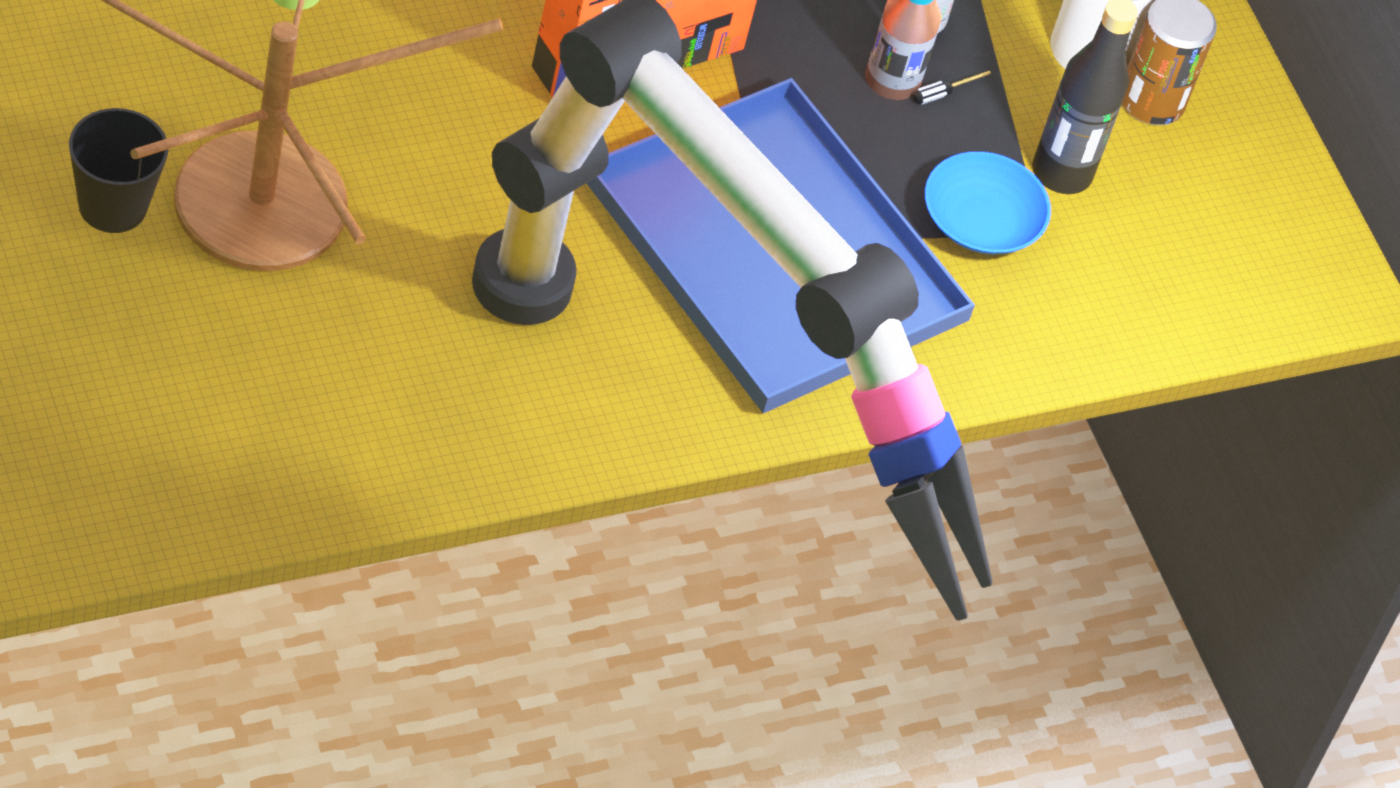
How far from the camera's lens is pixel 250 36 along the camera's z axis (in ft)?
13.678

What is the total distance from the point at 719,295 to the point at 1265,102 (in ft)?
2.031

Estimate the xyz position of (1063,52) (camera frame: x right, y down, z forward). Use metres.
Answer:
(0.349, -0.328, 4.306)

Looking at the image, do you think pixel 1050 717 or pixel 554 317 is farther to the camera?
pixel 1050 717

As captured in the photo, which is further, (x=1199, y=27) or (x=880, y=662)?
(x=880, y=662)

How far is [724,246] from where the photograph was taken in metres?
4.109

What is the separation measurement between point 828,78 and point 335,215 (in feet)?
1.697

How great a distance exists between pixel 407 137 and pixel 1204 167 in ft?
2.503

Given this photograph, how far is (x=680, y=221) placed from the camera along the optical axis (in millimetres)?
4118

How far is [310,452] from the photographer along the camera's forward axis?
12.799ft

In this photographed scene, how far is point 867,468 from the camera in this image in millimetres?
5137

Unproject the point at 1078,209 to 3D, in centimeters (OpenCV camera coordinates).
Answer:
(35.5, -17.3, 421.3)

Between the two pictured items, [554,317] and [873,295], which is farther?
[554,317]

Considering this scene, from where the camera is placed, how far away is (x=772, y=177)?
3695 mm

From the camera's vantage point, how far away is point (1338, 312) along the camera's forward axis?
4.191 metres

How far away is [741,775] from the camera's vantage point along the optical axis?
4.862m

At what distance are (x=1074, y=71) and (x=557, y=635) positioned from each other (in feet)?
3.641
